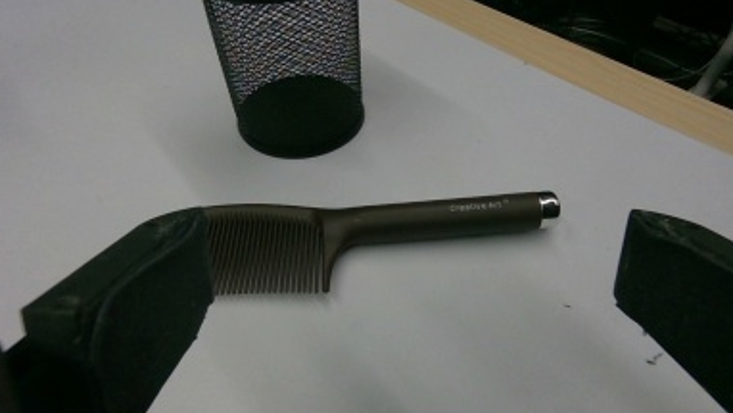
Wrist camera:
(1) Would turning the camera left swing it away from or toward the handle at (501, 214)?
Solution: away from
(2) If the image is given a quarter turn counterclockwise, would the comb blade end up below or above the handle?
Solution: below
